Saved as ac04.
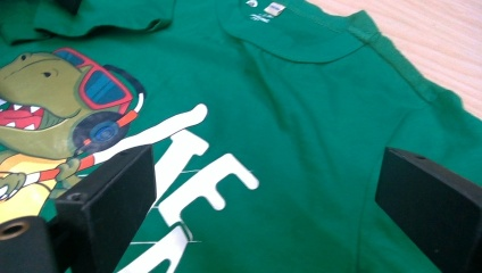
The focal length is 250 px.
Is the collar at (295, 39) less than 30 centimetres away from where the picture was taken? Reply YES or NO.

YES

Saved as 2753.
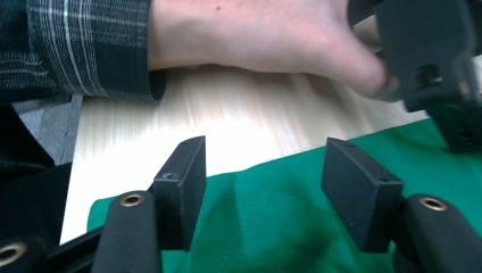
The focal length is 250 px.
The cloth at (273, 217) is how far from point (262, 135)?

Roughly 5.6 centimetres

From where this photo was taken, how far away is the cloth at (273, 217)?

Roughly 12.7 centimetres

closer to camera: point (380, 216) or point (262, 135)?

Point (380, 216)

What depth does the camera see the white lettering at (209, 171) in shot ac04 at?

Roughly 13.4 centimetres

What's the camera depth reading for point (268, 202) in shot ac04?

Roughly 12.6 centimetres

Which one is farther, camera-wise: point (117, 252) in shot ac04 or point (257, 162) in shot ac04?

Point (257, 162) in shot ac04

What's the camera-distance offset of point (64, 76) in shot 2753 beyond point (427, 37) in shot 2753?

Roughly 4.8 centimetres

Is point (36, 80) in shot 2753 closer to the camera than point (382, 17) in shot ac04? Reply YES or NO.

YES

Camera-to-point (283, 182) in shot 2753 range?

Roughly 14.0 centimetres

